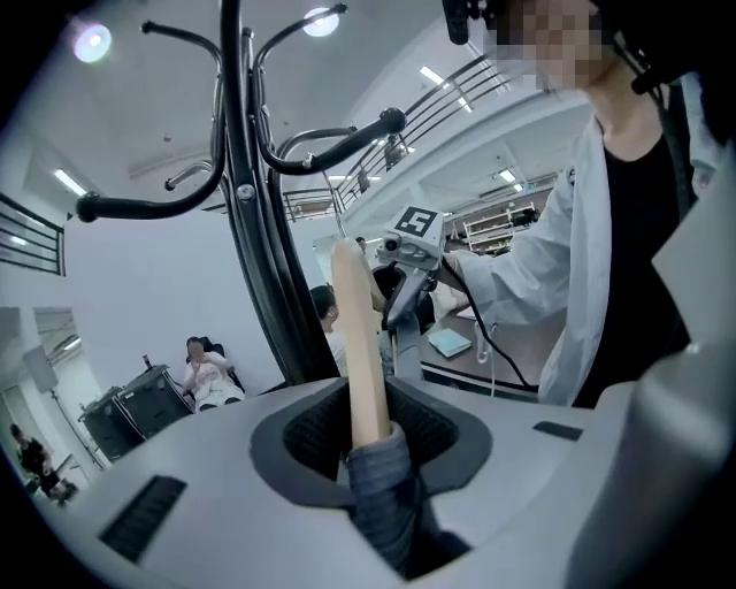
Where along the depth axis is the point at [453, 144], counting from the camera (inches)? 77.7 in
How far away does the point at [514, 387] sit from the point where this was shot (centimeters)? 45.7 cm
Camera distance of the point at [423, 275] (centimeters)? 25.2 cm
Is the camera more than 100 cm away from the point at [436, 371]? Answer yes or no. No
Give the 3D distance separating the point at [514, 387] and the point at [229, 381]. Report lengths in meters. 2.469 m
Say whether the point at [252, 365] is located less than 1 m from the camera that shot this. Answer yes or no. No
